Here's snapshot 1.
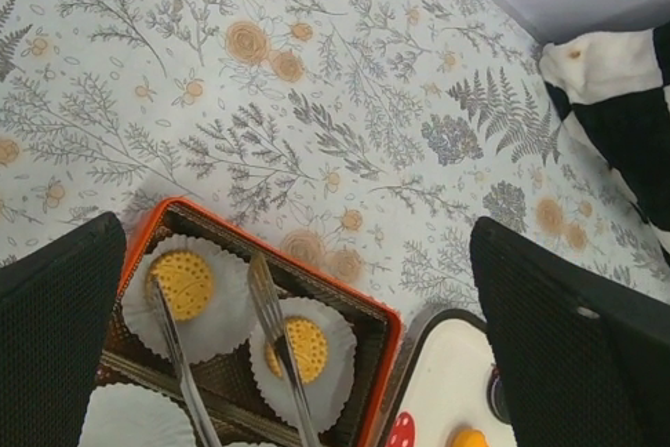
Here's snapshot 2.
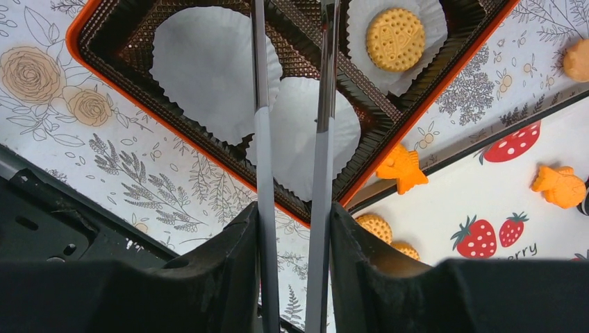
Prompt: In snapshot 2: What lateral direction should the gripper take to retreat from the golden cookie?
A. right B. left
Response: B. left

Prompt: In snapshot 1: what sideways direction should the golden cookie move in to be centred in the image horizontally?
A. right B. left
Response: A. right

